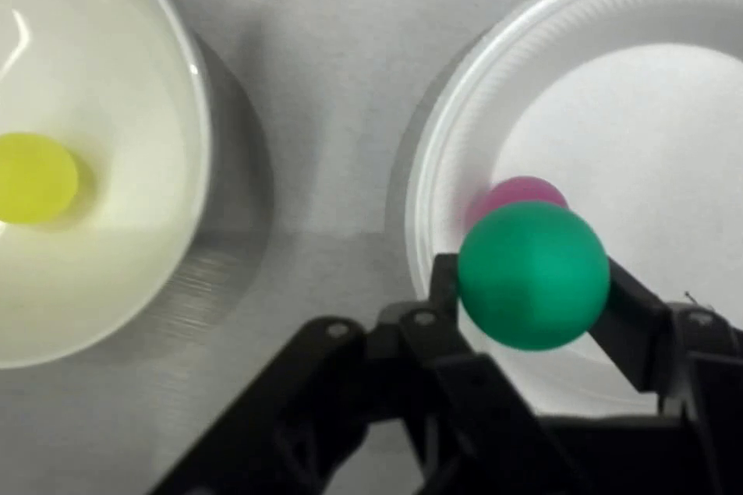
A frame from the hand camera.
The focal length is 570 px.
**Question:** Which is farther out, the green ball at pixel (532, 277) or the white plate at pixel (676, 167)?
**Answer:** the white plate

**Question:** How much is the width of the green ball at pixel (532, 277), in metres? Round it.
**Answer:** about 0.04m

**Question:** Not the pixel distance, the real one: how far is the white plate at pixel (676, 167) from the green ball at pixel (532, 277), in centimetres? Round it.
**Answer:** about 16cm

